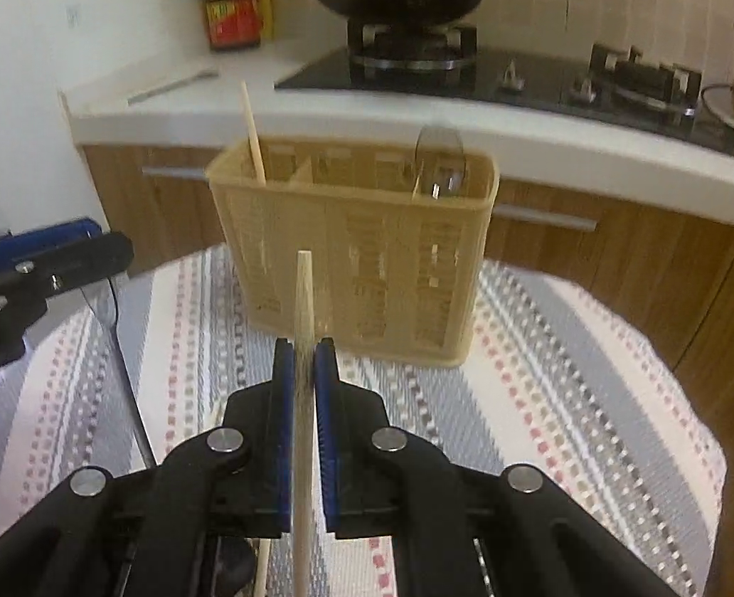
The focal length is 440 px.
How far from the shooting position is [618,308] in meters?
0.52

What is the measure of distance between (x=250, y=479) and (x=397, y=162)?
0.26m

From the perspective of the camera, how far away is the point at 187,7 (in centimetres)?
72.8

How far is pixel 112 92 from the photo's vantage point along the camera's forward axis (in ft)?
2.01

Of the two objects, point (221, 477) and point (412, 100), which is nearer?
point (221, 477)

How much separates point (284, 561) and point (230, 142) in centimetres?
46.1

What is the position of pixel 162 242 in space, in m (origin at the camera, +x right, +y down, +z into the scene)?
(-0.344, -0.090, 0.681)

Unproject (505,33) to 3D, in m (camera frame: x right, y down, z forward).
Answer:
(0.327, -0.565, 0.804)

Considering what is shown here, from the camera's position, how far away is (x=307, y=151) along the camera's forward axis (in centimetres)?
31.0

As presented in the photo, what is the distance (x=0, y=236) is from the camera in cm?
14.2

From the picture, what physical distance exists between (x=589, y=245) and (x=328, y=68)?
1.465 feet

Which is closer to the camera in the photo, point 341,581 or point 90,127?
point 341,581

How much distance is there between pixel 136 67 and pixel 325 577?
836mm

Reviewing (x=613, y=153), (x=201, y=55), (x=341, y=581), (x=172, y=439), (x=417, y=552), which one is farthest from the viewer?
(x=201, y=55)

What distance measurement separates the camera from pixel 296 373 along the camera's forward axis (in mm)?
108

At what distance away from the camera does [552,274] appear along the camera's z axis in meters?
0.51

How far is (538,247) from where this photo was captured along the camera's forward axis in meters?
0.49

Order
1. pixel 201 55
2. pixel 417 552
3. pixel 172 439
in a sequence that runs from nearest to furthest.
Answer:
pixel 417 552 → pixel 172 439 → pixel 201 55

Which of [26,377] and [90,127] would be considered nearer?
[26,377]

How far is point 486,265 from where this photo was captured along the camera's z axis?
0.41 m

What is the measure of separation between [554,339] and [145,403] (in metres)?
0.33

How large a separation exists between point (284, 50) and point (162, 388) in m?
0.73

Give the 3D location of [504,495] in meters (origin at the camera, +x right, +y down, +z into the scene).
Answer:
(0.025, 0.035, 0.069)
